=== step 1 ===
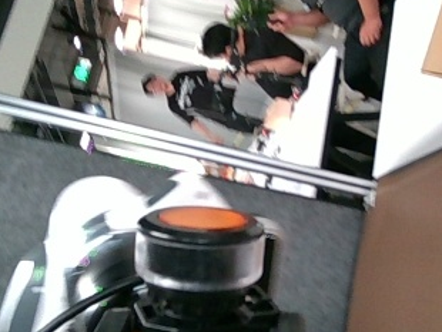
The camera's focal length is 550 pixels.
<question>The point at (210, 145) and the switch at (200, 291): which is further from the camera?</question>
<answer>the point at (210, 145)</answer>
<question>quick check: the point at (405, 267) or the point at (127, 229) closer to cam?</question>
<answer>the point at (127, 229)</answer>
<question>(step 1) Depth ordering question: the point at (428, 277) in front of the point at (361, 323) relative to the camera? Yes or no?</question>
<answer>yes</answer>
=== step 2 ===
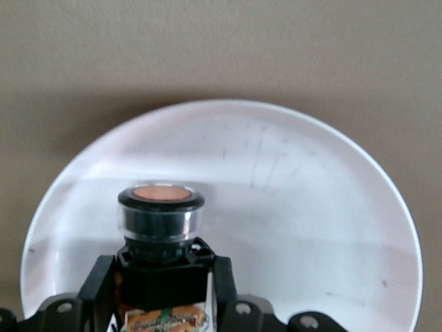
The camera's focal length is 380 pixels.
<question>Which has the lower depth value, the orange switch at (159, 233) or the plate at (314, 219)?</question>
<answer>the orange switch</answer>
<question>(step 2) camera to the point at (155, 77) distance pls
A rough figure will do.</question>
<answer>168 mm</answer>
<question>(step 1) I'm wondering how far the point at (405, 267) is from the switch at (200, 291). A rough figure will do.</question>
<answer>1122 mm</answer>
